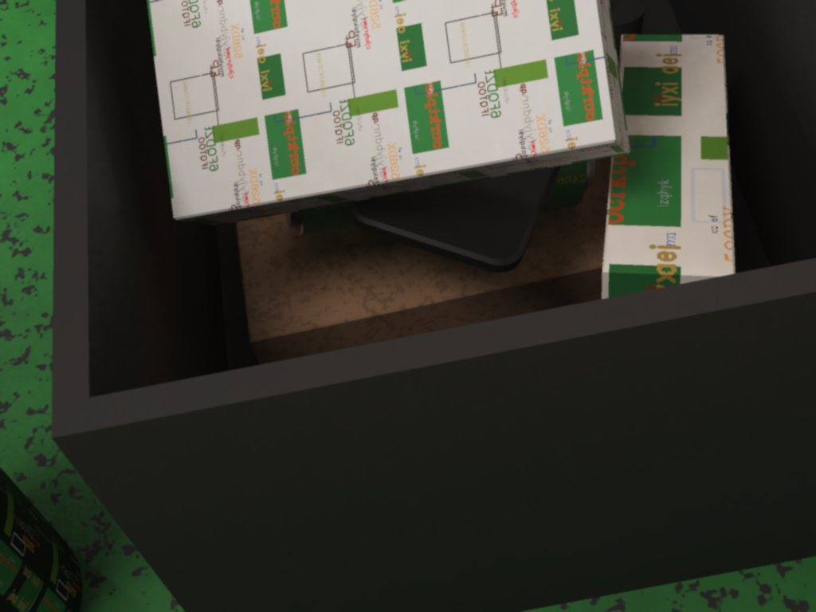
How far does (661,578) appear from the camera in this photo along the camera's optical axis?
1.813 feet

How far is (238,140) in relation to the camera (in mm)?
487

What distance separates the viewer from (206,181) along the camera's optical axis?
491 mm

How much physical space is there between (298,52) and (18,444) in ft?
0.904

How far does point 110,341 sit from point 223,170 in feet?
0.311

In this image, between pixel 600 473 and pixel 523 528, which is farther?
pixel 523 528

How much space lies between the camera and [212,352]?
610mm

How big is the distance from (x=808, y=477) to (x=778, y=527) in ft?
0.149

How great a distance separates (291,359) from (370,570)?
0.145 m

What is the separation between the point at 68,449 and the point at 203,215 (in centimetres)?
13.4

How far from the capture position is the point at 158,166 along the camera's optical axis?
567 mm

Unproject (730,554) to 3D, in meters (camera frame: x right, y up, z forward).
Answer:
(0.137, -0.105, 0.542)

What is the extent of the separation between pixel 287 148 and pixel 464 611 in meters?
0.215

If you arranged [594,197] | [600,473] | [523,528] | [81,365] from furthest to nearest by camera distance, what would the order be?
[594,197], [523,528], [600,473], [81,365]

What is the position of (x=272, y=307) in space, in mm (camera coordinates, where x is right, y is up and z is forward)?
(-62, -1, 581)

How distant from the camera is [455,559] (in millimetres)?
502

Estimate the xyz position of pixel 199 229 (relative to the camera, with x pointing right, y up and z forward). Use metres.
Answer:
(-0.104, 0.039, 0.641)

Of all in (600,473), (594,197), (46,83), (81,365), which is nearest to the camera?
(81,365)

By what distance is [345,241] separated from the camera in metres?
0.596

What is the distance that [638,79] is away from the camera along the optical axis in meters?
0.561

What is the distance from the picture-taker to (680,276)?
45.4 cm
